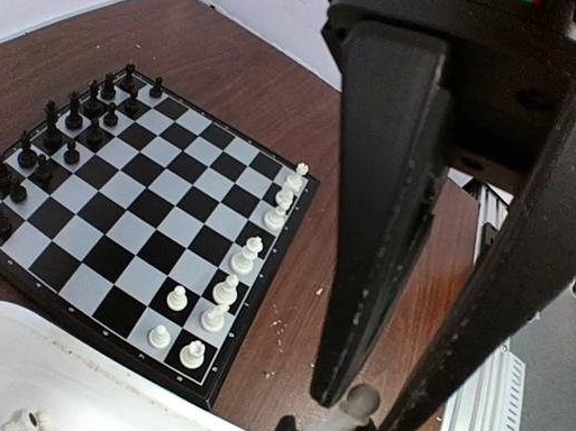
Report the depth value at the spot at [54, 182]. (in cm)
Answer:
Estimated at 29.3 centimeters.
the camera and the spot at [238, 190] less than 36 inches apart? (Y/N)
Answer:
Y
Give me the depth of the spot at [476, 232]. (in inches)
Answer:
The camera is 21.8 inches from the spot at [476, 232].
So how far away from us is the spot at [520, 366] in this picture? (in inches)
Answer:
It's about 16.3 inches away.
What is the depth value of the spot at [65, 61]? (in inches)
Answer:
The camera is 15.9 inches from the spot at [65, 61].
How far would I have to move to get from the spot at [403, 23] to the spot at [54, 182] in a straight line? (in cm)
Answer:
My estimate is 32.5 centimeters.
